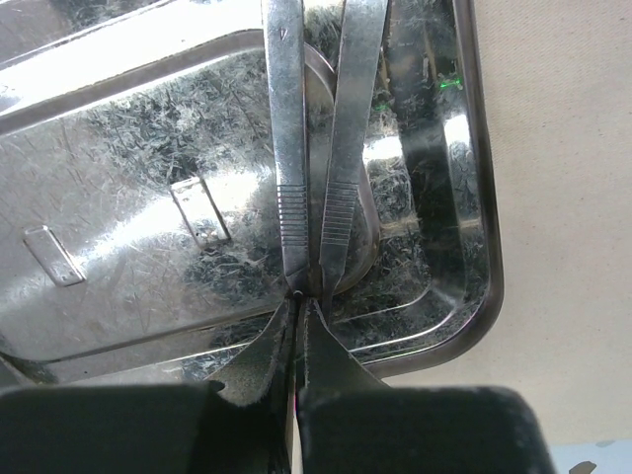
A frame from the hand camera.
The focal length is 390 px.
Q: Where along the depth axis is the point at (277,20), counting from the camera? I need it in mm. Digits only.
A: 101
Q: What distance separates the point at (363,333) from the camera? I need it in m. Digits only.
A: 0.154
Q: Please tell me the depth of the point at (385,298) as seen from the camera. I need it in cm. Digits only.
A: 14.7
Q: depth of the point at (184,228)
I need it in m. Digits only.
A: 0.134
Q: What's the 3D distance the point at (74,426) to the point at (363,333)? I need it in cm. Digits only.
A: 13.0
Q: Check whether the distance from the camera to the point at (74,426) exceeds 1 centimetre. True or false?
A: True.
